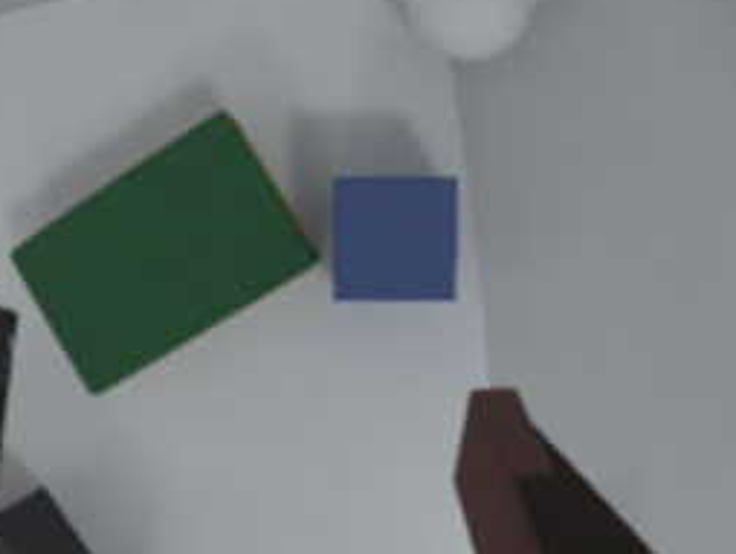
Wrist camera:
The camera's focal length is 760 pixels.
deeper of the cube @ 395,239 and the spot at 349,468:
the spot at 349,468
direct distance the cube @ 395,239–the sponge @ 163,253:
0.081 metres
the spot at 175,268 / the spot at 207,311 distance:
0.019 metres
